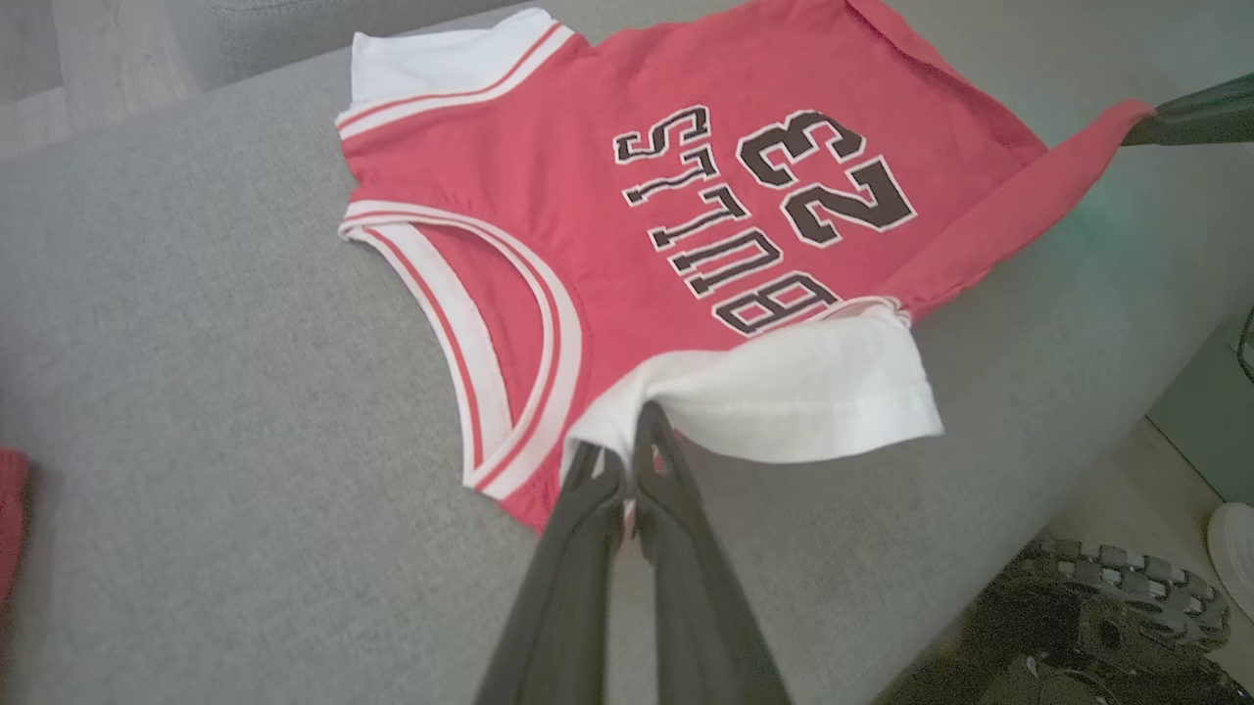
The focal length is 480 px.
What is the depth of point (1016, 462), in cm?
25.4
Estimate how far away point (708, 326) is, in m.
0.240
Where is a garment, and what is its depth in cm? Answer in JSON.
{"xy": [672, 209], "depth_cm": 26.4}
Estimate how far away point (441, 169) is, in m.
0.259
